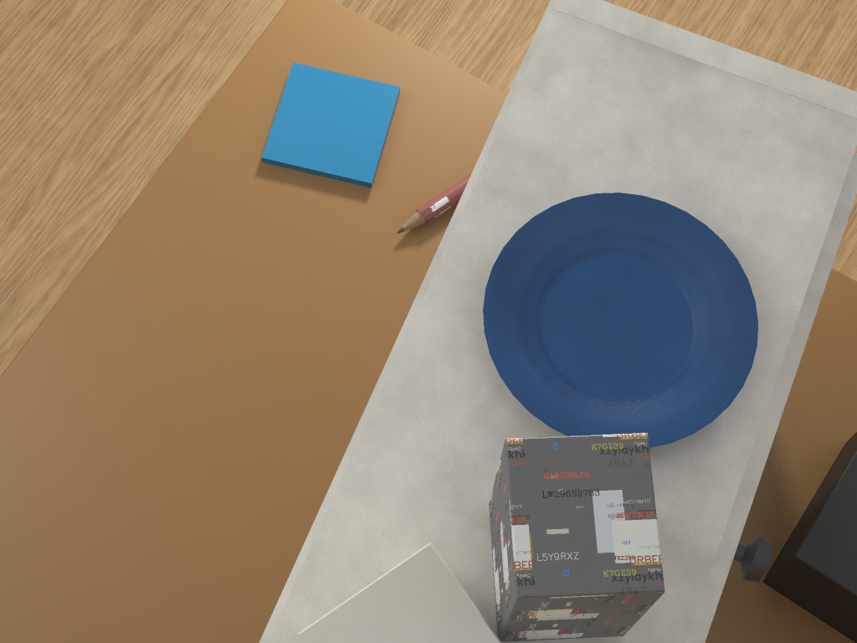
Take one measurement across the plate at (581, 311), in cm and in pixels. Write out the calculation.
True size ≈ 15.0 cm
Edge pixels: (485, 298), (756, 337)
Apparent size = √((756 - 485)² + (337 - 298)²) = 274 px
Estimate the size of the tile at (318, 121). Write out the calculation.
True size ≈ 9.6 cm
Edge pixels: (277, 112), (386, 137)
Apparent size = √((386 - 277)² + (137 - 112)²) = 112 px
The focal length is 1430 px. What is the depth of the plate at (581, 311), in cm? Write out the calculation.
Depth = focal length × true size / apparent size = 1430 × 15.0 / 274 = 78.3 cm
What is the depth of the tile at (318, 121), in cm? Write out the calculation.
Depth = focal length × true size / apparent size = 1430 × 9.6 / 112 = 122.6 cm
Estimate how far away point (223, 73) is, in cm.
206.9
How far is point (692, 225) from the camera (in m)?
0.805
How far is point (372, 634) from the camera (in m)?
0.697
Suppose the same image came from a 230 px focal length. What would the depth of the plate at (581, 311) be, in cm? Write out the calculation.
Depth = focal length × true size / apparent size = 230 × 15.0 / 274 = 12.6 cm
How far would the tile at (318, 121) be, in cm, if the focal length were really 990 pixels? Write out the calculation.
Depth = focal length × true size / apparent size = 990 × 9.6 / 112 = 84.9 cm
